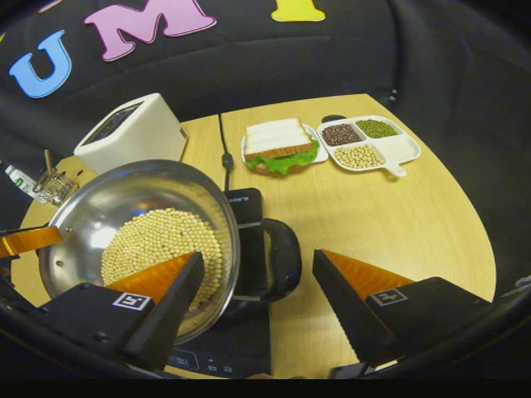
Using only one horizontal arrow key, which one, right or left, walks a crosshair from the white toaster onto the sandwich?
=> right
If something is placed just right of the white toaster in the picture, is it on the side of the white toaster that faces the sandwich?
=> yes
